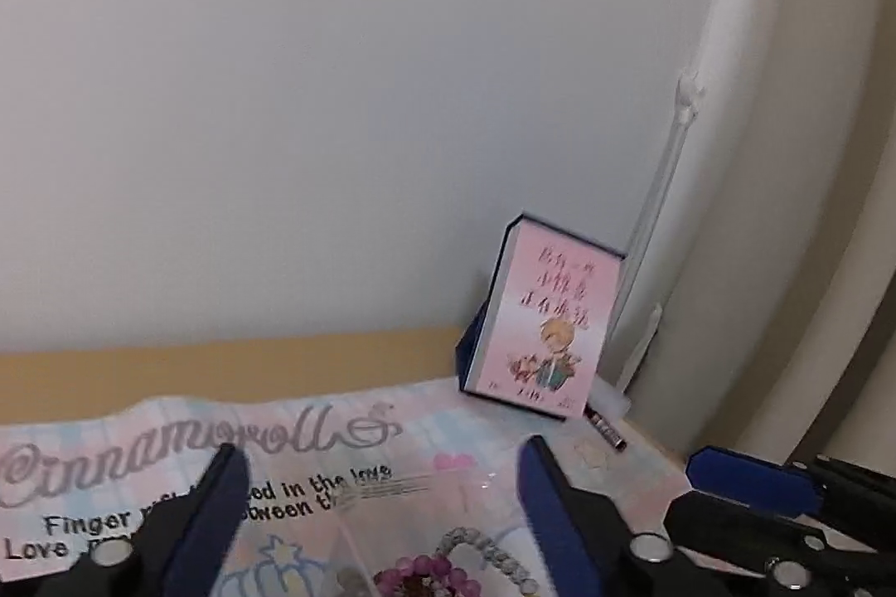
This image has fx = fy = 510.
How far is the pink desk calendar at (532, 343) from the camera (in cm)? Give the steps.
True span ≈ 15.3 cm
Endpoints: (511, 403), (571, 233)
Apparent span = √((571 - 511)² + (403 - 233)²) = 180 px
Distance from the camera = focal length × true span / apparent span = 510 × 15.3 / 180 = 43.4 cm
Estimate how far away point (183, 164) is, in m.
0.32
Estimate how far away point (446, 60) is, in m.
0.39
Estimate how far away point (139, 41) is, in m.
0.26
